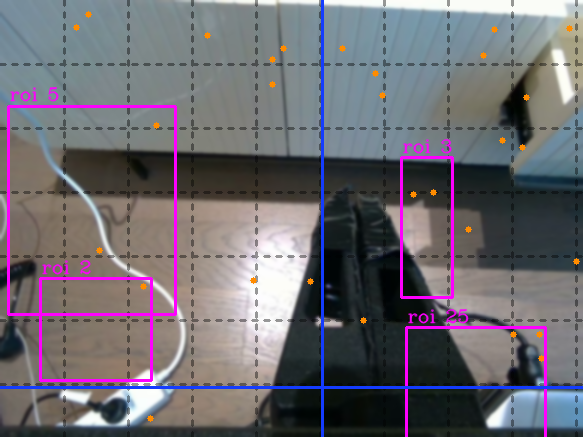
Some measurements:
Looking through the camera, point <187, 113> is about 59.3 cm away.
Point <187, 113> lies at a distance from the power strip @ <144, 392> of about 44.7 cm.
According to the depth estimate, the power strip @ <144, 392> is 64.0 cm from the camera.
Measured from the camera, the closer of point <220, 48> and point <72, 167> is point <220, 48>.
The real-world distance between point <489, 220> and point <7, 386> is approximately 93.7 cm.
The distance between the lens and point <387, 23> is 42.1 cm.
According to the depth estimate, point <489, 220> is 77.0 cm from the camera.
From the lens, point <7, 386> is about 69.5 cm away.
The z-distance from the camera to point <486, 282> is 72.6 cm.
